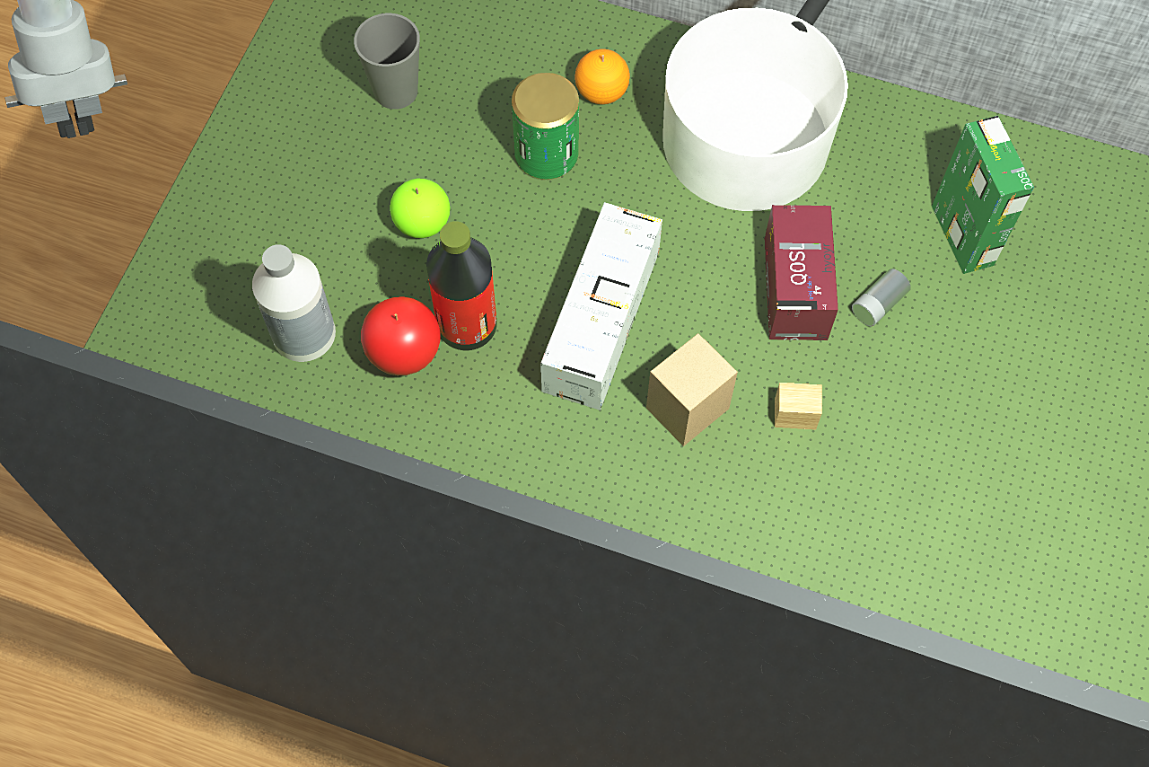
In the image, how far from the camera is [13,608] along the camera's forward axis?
7.920ft

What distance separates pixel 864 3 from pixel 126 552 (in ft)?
3.946

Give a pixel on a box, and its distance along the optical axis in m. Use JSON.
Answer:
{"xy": [801, 272], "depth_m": 1.608}

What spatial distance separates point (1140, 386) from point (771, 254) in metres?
0.422

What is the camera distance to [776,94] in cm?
178.9

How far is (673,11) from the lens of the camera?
221.5 centimetres

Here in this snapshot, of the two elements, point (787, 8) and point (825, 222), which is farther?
point (787, 8)

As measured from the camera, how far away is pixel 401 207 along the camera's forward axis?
1.662m

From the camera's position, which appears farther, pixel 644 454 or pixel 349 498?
pixel 644 454

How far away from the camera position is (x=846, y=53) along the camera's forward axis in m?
2.167

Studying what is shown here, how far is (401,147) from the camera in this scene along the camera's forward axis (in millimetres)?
1761

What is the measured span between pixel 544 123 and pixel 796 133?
0.317 m

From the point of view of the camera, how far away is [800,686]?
1.293 meters

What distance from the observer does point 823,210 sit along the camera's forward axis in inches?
64.60

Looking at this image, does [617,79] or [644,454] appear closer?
[644,454]

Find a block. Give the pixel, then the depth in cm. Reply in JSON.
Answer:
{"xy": [798, 406], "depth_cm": 157.6}

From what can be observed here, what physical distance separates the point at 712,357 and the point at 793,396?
0.341ft

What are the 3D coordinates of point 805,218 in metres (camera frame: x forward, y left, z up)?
(1.636, -0.250, 0.178)

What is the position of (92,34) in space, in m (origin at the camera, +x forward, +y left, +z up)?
(2.893, 0.922, 0.667)
